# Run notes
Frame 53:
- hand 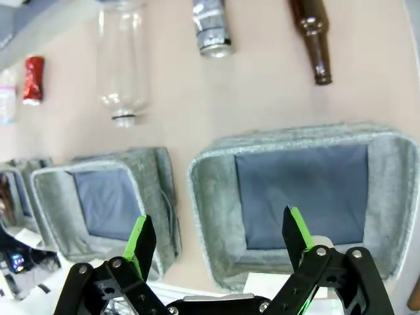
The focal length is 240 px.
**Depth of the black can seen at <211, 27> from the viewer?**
30.6 centimeters

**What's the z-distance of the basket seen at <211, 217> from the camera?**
35.4 centimeters

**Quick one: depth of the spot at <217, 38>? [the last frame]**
30.7 centimeters

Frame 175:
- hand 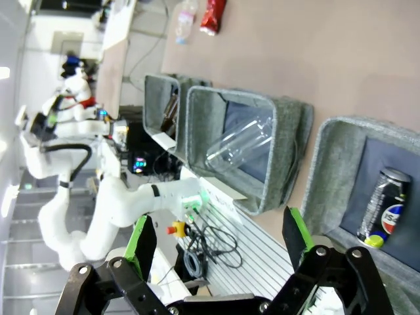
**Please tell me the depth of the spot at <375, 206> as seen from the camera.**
28.2 centimeters

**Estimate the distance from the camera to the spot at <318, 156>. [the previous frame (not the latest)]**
33.0 centimeters

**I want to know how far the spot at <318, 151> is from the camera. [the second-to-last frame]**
32.9 centimeters

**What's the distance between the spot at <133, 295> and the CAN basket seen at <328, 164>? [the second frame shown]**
34.2 centimeters

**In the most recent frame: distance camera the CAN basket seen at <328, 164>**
34.2 centimeters

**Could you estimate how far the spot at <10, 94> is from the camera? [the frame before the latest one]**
52.1 centimeters

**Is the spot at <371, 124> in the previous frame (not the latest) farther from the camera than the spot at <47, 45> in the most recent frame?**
no

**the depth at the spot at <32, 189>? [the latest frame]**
400.4 centimeters

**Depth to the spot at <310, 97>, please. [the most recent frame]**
42.0 centimeters

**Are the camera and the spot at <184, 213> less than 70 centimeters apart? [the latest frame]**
no

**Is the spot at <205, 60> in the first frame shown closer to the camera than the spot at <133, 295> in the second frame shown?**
no

